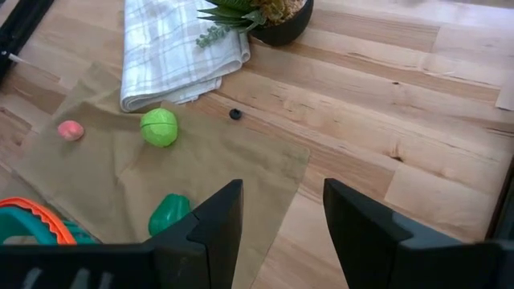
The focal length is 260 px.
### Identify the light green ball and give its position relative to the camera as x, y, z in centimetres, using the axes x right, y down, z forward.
(-13.3, -2.5, 34.1)

